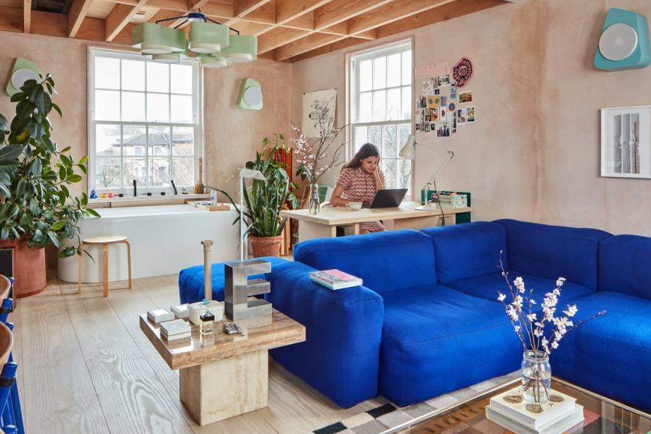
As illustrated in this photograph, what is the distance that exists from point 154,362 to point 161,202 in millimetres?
3697

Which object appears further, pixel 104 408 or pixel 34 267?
pixel 34 267

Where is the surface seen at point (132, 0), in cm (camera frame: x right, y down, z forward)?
(-162, -182, 464)

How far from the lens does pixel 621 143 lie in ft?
12.6

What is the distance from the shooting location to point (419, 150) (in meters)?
5.53

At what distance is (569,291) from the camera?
11.5ft

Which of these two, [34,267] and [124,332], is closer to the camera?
[124,332]

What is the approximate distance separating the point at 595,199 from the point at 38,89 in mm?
4654

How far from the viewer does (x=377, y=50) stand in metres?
6.13

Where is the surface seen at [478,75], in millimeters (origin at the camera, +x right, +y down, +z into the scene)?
(1345, -1247, 4860)

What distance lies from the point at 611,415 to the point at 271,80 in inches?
254

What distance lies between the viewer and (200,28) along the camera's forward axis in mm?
4079

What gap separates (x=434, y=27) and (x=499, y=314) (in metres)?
3.20

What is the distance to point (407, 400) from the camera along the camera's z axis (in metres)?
2.83

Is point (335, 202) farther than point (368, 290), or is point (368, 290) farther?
point (335, 202)

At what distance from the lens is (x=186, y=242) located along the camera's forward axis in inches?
239

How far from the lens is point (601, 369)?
282cm

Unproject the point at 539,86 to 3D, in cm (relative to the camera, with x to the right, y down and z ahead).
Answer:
(170, -103, 438)

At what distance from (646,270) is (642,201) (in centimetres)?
62

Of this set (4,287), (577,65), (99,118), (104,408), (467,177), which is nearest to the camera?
(4,287)

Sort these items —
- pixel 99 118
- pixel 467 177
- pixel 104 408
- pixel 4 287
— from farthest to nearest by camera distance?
pixel 99 118, pixel 467 177, pixel 104 408, pixel 4 287

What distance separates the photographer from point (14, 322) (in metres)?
4.28

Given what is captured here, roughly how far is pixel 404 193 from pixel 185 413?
281cm
